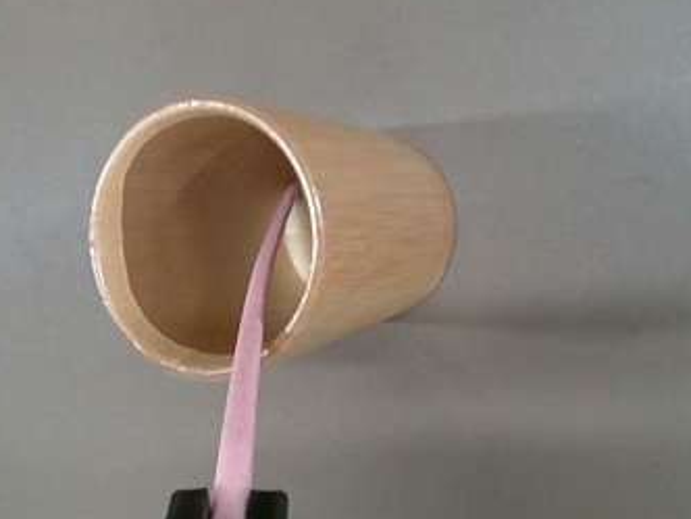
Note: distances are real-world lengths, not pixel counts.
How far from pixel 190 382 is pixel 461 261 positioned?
0.145m

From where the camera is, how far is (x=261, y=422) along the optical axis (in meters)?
0.370

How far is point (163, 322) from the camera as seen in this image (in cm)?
25.6

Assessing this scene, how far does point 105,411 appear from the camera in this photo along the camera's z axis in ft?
1.331

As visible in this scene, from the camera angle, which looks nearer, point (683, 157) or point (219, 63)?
point (683, 157)

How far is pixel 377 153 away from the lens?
283 millimetres

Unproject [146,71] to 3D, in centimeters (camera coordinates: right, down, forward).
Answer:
(-9.6, -9.0, 37.8)

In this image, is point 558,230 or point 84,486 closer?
point 558,230

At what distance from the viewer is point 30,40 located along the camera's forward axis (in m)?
0.405

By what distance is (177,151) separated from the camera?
259mm

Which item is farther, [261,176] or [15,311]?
[15,311]

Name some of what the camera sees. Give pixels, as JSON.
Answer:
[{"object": "chopstick", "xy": [248, 397]}]

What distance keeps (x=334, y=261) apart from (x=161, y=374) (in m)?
0.191

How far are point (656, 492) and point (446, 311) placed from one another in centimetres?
10.1

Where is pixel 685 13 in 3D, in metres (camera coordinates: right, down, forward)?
(0.119, -0.086, 0.289)

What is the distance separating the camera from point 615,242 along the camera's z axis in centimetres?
30.5

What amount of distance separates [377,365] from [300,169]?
14.5 centimetres

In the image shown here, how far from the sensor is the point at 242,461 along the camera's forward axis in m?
0.169
